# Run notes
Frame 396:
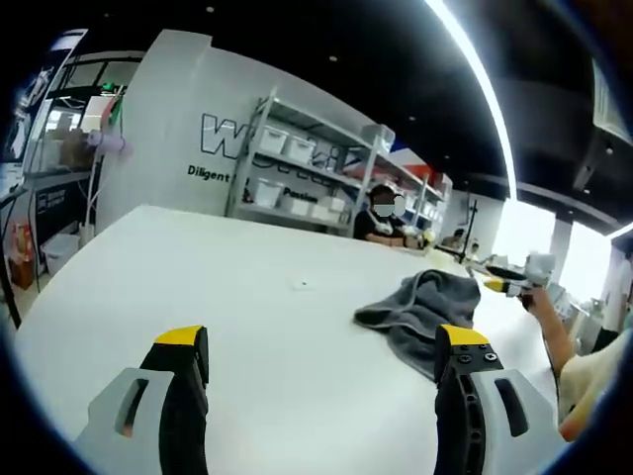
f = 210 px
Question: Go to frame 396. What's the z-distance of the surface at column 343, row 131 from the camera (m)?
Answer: 2.32

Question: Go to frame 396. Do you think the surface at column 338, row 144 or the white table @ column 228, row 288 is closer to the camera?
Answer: white table @ column 228, row 288

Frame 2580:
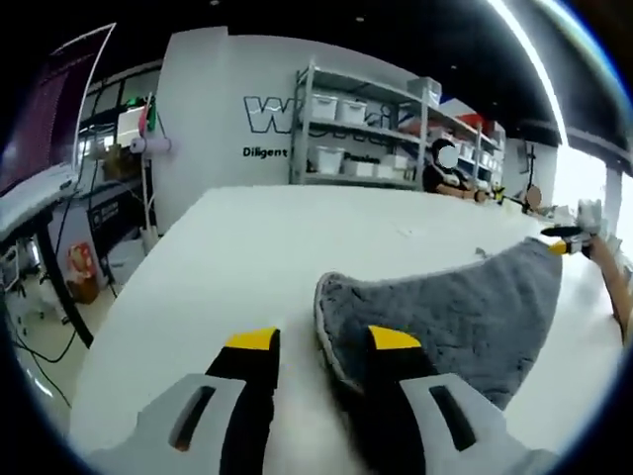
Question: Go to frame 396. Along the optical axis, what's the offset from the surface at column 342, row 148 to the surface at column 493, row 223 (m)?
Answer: 1.56

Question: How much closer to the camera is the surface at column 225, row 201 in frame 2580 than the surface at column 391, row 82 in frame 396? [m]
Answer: 1.50

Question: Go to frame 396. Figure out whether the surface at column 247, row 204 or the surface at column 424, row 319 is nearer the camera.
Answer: surface at column 424, row 319

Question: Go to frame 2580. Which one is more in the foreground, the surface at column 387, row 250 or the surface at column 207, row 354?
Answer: surface at column 207, row 354

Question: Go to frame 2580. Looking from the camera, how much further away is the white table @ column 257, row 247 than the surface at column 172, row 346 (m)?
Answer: 0.18

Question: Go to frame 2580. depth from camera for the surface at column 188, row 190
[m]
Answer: 2.06

